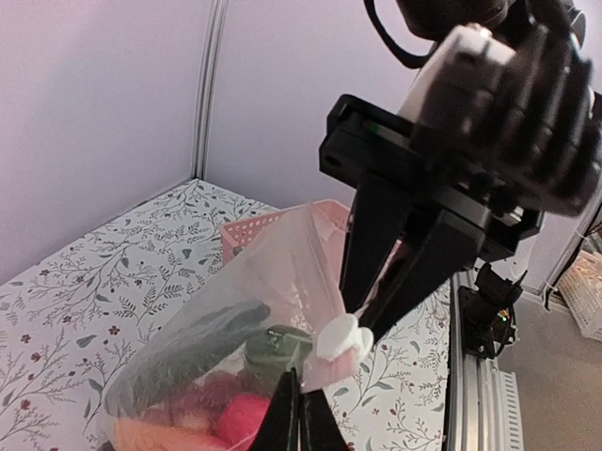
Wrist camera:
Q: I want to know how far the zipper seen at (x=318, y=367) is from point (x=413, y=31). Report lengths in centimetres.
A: 15.3 centimetres
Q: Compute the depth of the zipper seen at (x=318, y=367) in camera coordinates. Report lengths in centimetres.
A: 8.5 centimetres
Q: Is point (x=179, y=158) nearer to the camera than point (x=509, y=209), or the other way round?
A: point (x=509, y=209)
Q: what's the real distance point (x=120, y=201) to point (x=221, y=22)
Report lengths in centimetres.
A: 50.5 centimetres
